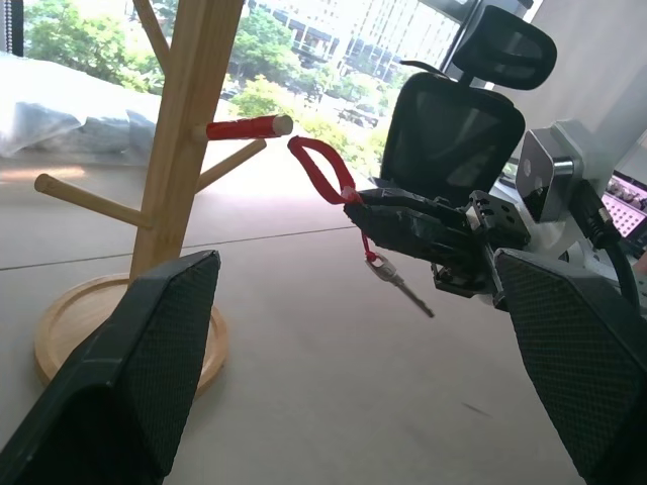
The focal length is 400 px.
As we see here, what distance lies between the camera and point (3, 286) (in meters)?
0.293

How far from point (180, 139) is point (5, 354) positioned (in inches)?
7.16

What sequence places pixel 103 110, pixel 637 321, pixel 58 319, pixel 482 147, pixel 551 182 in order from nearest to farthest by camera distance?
pixel 637 321
pixel 551 182
pixel 58 319
pixel 103 110
pixel 482 147

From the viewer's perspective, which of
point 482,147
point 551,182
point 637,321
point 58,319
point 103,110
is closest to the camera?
point 637,321

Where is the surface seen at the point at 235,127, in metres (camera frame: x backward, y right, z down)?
(-0.169, -0.038, -0.050)

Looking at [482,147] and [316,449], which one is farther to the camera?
[482,147]

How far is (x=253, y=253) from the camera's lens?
47.0 cm

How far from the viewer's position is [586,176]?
0.627 feet

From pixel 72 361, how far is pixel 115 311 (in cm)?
1.0

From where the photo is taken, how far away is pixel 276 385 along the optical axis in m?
0.317

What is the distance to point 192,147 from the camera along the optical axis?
0.209 metres

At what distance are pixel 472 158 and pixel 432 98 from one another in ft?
0.611

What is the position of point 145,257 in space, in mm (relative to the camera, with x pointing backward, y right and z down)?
(-236, -106, 8)

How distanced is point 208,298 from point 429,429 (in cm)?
30.5

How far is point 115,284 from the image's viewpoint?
32.4cm

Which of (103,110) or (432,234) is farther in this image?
(103,110)

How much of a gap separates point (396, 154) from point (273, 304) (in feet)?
2.485

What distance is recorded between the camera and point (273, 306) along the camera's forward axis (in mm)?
402

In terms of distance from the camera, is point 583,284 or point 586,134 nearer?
point 583,284

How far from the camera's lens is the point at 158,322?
66mm

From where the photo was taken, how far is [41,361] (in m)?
0.242

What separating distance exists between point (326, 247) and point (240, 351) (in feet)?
0.817

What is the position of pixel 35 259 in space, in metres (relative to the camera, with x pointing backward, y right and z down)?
(-0.330, -0.242, 0.012)
